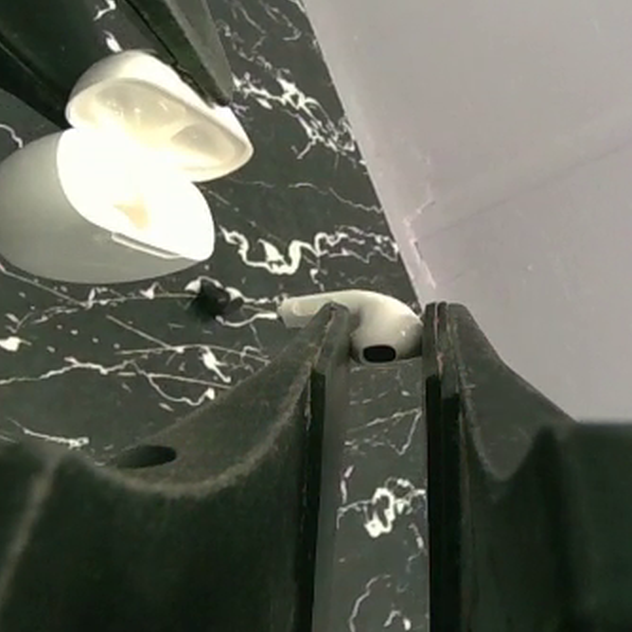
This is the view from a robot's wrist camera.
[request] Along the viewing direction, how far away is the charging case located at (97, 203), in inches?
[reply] ~5.5 in
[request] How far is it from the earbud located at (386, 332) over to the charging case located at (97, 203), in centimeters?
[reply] ~6.0 cm
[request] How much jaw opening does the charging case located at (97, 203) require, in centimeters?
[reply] ~4.8 cm
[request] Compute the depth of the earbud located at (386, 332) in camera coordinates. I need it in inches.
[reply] ~5.8 in
